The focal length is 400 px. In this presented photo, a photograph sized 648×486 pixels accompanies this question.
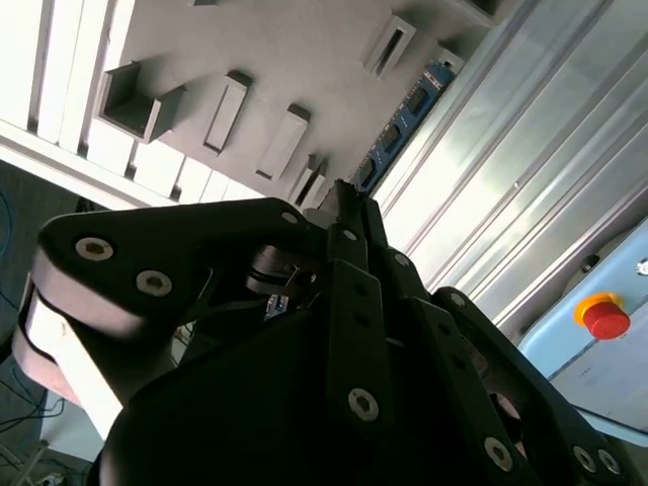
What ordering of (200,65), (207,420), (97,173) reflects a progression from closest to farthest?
(207,420)
(200,65)
(97,173)

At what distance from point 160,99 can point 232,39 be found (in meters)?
0.06

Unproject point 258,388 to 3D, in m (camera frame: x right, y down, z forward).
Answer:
(-0.011, 0.026, 0.069)

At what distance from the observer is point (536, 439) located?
3.55 inches

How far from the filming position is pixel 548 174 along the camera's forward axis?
1.005 feet

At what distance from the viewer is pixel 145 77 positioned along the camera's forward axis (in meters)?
0.28

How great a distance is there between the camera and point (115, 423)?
0.185ft

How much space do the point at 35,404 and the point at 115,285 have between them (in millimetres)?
2308

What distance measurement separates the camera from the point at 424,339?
0.09m

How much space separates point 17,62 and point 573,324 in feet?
1.55

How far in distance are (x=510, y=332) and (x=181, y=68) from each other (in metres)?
0.37

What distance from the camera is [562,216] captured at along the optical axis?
0.32 metres

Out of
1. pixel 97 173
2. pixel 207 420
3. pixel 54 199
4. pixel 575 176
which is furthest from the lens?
pixel 54 199

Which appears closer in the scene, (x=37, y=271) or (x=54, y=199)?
(x=37, y=271)

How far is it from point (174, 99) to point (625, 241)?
0.34 metres

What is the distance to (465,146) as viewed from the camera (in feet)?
0.98

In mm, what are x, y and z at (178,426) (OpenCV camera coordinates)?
(-21, 27, 57)

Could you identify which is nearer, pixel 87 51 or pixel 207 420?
pixel 207 420

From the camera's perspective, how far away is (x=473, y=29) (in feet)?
0.83

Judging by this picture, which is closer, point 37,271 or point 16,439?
point 37,271

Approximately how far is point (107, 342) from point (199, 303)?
2.6cm

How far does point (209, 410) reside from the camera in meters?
0.06

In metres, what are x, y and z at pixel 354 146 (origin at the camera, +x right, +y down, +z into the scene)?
(0.024, -0.070, 0.299)
